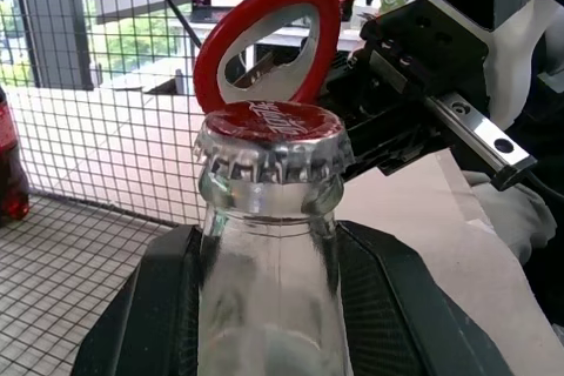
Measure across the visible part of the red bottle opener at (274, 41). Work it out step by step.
Physical size ≈ 4.3 cm
Edge pixels: (201, 48), (337, 36)
Size in the image = √((337 - 201)² + (48 - 36)²) = 137 px
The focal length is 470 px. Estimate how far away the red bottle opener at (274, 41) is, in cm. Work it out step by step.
Depth = focal length · physical size / size in the image = 470 · 4.3 / 137 = 14.8 cm
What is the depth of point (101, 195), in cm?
43.2
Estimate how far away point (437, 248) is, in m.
0.360
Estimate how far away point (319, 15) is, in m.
0.144
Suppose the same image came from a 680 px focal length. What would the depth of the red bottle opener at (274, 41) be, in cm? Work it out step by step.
Depth = focal length · physical size / size in the image = 680 · 4.3 / 137 = 21.3 cm
